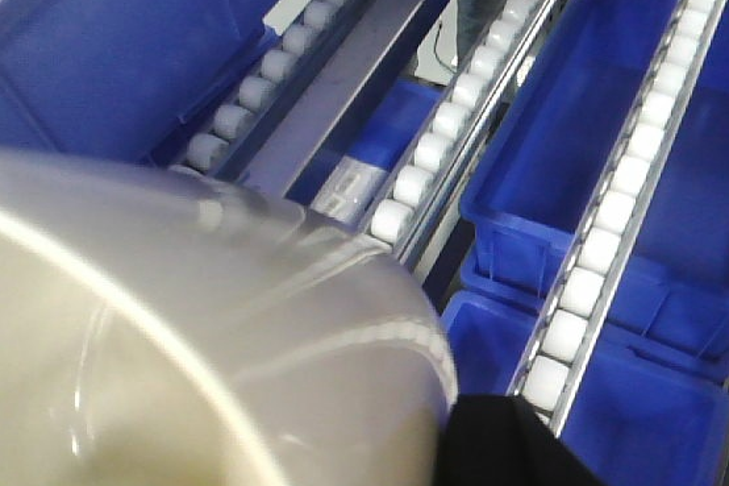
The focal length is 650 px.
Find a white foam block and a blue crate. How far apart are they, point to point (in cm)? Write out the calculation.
White foam block: at (548, 373), depth ~ 40.7 cm
Blue crate: at (648, 424), depth ~ 86.2 cm
Difference across the image ~ 26.3 cm
Depth difference = 86.2 - 40.7 = 45.5 cm
Distance = sqrt(difference across the image**2 + depth difference**2) = sqrt(26.3**2 + 45.5**2) = 52.6 cm
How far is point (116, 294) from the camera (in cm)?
6.7
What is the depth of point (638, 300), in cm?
75.2
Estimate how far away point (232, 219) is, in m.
0.101
